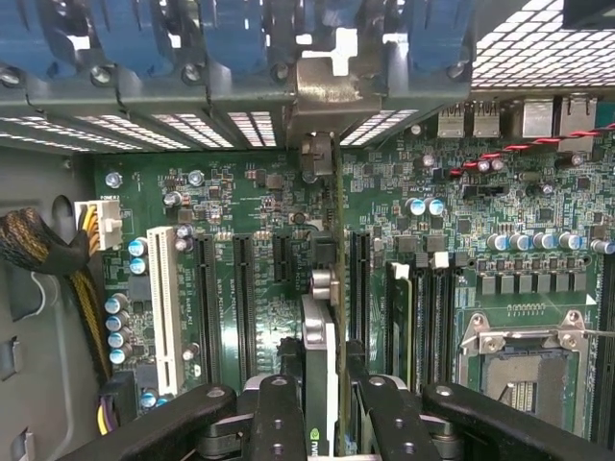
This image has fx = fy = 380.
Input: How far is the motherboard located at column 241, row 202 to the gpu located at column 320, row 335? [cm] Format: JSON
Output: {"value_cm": 9.3}
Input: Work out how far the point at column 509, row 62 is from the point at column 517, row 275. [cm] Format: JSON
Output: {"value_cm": 12.2}
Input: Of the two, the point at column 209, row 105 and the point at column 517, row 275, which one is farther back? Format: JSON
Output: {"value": "point at column 517, row 275"}
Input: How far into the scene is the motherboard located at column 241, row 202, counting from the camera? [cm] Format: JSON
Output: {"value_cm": 19.8}
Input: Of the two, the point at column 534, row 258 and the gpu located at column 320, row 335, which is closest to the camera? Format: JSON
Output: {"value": "gpu located at column 320, row 335"}
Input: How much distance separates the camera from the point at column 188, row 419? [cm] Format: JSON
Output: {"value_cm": 8.9}
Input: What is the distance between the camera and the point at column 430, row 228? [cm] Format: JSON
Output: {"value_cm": 20.4}
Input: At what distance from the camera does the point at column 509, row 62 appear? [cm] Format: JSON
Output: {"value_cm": 13.0}
